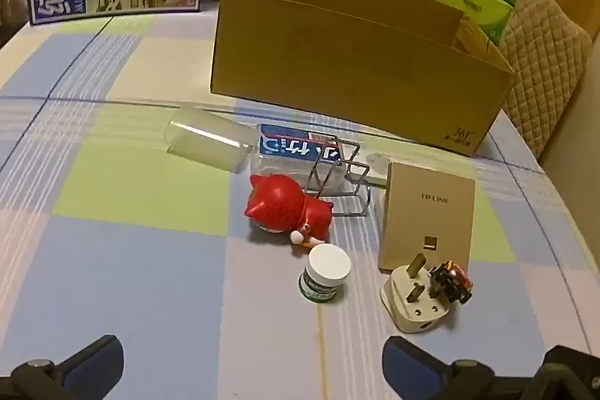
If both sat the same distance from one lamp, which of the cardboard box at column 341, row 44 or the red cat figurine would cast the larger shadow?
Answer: the cardboard box
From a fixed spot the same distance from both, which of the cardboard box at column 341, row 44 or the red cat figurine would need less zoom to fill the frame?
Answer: the cardboard box
